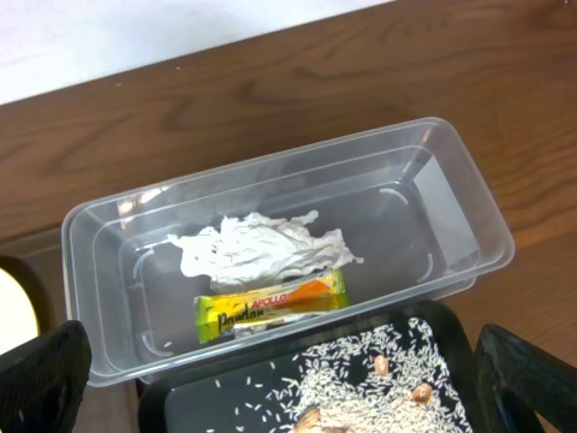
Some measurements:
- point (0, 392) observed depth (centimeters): 6.4
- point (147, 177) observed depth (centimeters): 41.5
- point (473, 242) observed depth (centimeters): 31.6
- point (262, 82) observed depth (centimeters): 46.5
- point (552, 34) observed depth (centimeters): 50.5
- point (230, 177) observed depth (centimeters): 31.9
